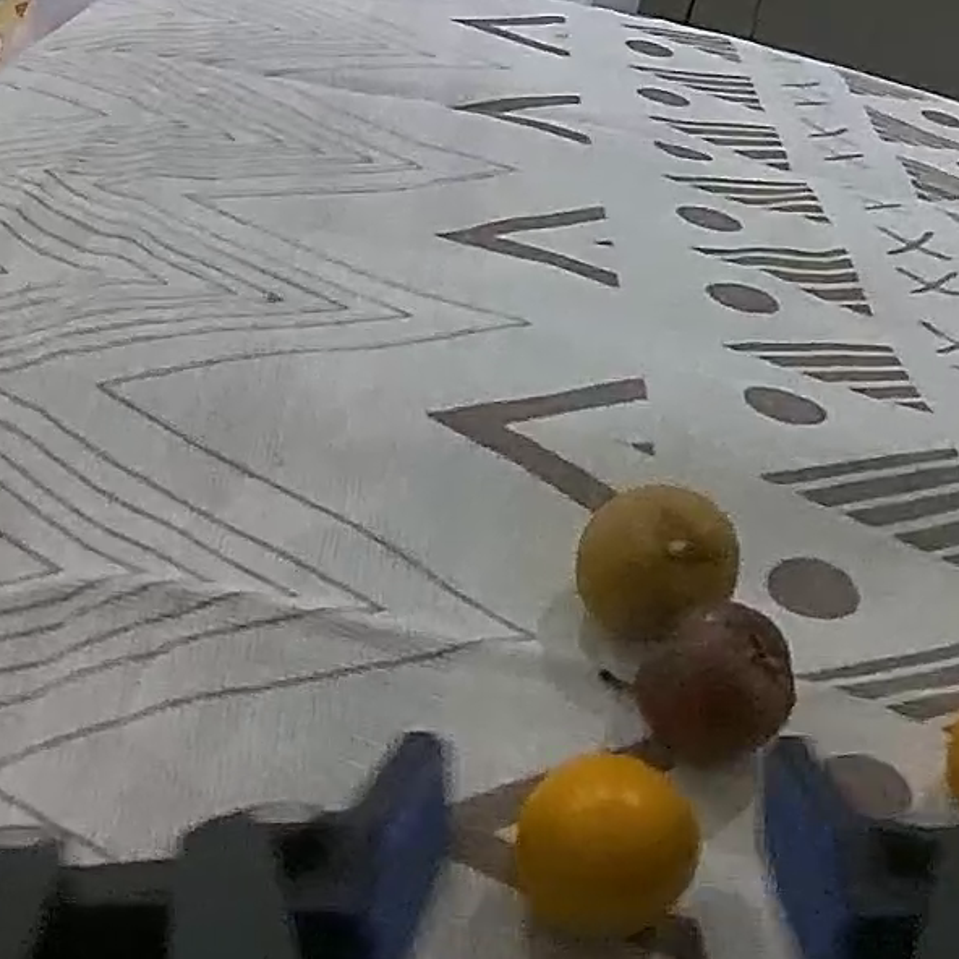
### To protect a centred gripper from the dark fruit near column 718, row 687, on which side should a bumper pad go, right or left? Return JSON.
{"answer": "right"}

### The dark fruit near column 718, row 687 would fall on which page of a book spread, left or right, if the image is printed as-is? Return JSON.
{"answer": "right"}

